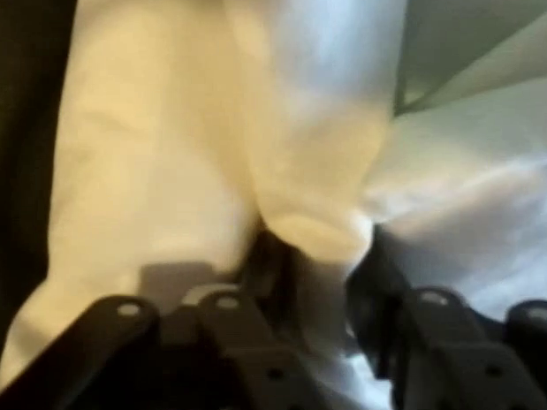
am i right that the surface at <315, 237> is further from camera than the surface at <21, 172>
No.
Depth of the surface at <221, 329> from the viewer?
That's 117 millimetres.
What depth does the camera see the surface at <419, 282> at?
About 153 millimetres.
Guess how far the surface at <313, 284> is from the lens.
139 millimetres, roughly.
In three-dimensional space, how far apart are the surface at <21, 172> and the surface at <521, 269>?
122 millimetres
